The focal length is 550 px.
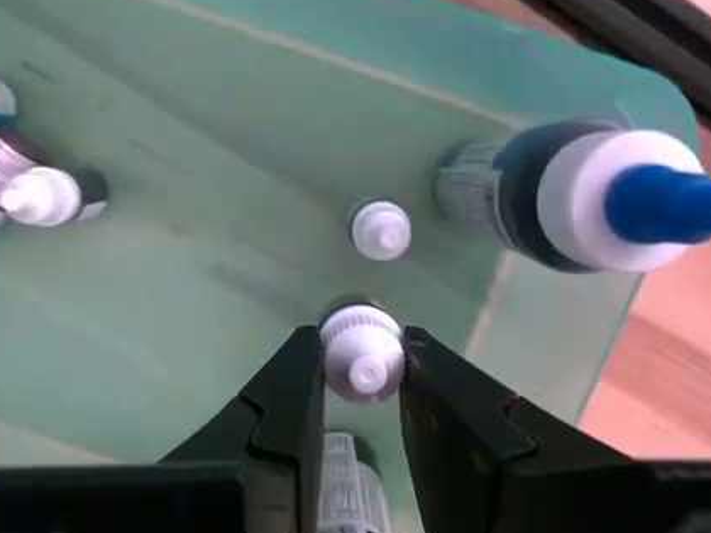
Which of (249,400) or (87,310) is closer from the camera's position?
(249,400)

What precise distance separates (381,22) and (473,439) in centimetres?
16.2

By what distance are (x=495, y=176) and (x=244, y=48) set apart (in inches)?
4.09

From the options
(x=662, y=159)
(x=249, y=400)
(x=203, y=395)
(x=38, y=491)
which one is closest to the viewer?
(x=38, y=491)

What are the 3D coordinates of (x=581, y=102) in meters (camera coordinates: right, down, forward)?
(0.080, -0.058, 0.200)

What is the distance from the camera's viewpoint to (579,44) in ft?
0.639

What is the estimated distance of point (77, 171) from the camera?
0.594 ft

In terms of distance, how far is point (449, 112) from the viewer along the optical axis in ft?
0.649

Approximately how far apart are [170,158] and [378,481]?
138mm

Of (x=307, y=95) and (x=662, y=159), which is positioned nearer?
(x=662, y=159)

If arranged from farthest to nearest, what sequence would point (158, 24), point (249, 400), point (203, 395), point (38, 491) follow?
point (203, 395), point (158, 24), point (249, 400), point (38, 491)

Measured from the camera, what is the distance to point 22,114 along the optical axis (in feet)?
0.602

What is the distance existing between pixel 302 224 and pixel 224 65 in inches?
2.46

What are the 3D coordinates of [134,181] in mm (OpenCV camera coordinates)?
(-80, -31, 192)

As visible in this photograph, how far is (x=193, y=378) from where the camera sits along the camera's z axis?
20.6 cm

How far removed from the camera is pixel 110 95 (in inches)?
7.30

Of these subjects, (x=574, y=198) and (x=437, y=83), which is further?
(x=437, y=83)

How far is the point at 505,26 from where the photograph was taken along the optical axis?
0.193m

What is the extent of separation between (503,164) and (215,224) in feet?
0.352

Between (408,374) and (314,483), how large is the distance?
0.023 meters

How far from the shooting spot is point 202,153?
0.192 metres

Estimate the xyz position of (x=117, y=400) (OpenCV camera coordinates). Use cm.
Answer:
(-9.2, 5.2, 20.5)

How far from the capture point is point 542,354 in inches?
8.53
